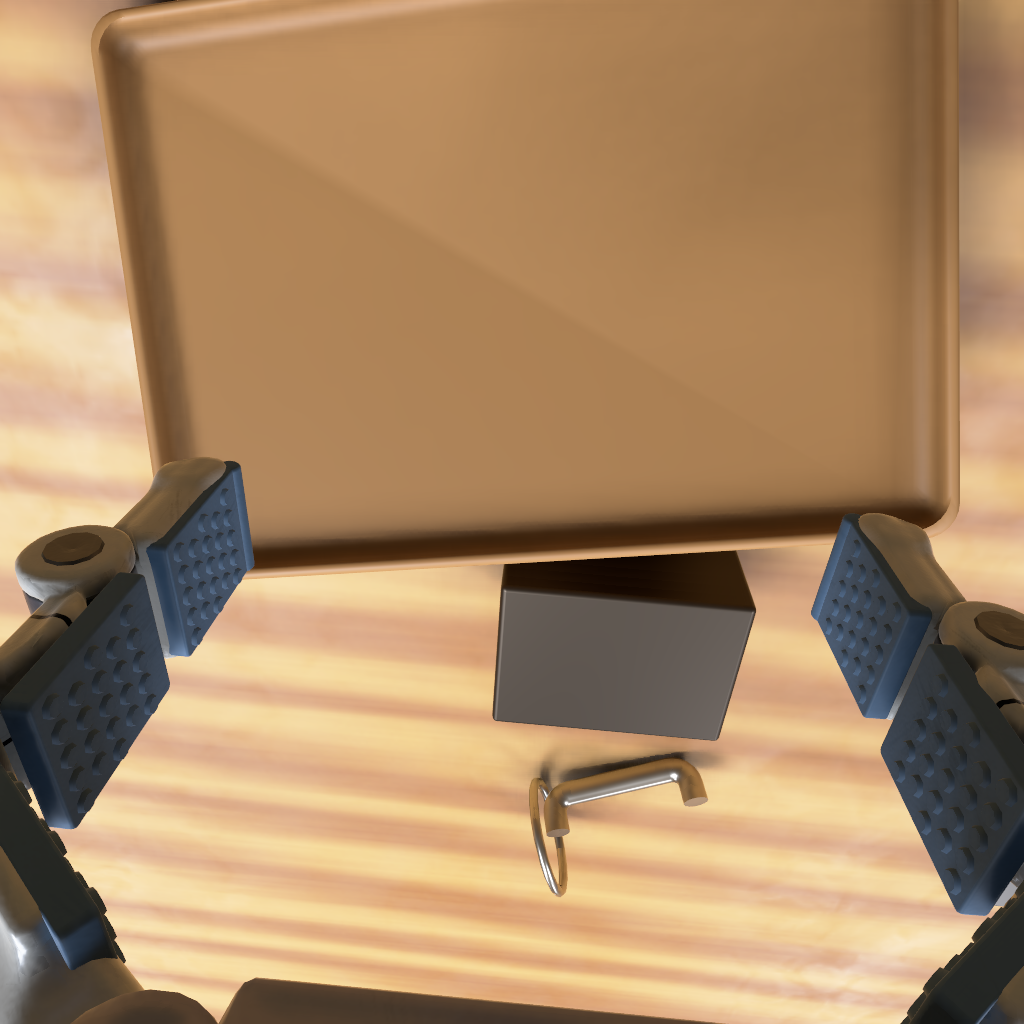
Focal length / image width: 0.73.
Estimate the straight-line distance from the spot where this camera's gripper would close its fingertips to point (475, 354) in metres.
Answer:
0.106

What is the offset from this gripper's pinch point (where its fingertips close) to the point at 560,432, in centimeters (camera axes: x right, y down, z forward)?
(1.1, -2.9, 9.2)

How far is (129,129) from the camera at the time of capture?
0.230 metres

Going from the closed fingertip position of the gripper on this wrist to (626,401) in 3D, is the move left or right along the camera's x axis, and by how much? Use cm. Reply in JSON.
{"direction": "right", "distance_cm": 3.0}

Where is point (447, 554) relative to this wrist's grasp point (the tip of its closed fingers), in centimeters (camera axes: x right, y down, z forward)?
(-2.4, 0.9, 9.2)

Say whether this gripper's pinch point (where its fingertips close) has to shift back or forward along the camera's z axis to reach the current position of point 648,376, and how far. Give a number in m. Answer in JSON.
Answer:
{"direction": "forward", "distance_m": 0.087}

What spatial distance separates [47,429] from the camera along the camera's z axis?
30.7cm

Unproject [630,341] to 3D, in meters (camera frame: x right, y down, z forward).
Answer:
(0.035, -0.051, 0.226)

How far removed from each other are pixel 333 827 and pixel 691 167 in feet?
1.258

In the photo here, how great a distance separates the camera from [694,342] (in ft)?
0.735

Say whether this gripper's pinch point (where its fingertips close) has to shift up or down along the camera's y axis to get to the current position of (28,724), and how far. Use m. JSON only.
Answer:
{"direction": "down", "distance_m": 0.019}

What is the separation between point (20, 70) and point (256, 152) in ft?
0.279

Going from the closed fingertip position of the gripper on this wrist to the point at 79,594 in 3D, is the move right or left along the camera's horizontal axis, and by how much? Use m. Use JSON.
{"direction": "left", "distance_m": 0.062}

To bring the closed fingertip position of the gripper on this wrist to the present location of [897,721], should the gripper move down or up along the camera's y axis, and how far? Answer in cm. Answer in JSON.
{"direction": "down", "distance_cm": 2.6}

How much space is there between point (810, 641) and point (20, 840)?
0.325m

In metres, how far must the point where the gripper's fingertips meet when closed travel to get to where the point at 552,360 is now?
0.103

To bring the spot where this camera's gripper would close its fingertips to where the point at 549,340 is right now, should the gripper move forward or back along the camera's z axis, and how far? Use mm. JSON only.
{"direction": "forward", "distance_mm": 88}

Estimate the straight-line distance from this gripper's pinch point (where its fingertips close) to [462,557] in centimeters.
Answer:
9.3

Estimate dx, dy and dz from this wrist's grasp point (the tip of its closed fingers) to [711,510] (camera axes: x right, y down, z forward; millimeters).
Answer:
(57, -5, 91)

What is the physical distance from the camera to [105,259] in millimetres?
270
